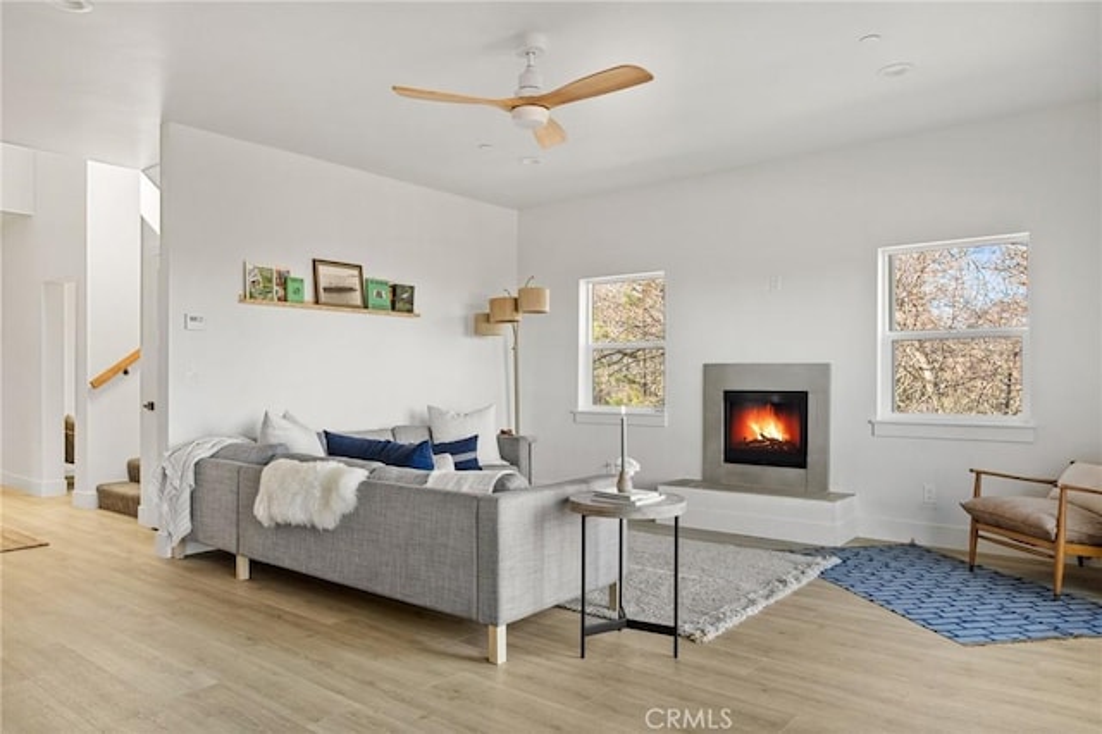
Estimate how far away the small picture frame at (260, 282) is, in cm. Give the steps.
Endpoints: (259, 265), (259, 301)
Actual size: about 25.3 cm
Size in pixels = 301 - 265 = 36 px
Focal length: about 740 px
Distance from the camera = focal length * actual size / size in pixels = 740 * 25.3 / 36 = 520.1 cm
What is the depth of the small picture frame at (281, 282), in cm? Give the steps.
Endpoints: (283, 268), (278, 301)
Actual size: about 24.4 cm
Size in pixels = sqrt((283 - 278)^2 + (301 - 268)^2) = 33 px
Distance from the camera = focal length * actual size / size in pixels = 740 * 24.4 / 33 = 547.2 cm
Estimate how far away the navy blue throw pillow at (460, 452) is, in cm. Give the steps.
Endpoints: (433, 452), (477, 452)
Actual size: about 34.5 cm
Size in pixels = 477 - 433 = 44 px
Distance from the camera = focal length * actual size / size in pixels = 740 * 34.5 / 44 = 580.2 cm
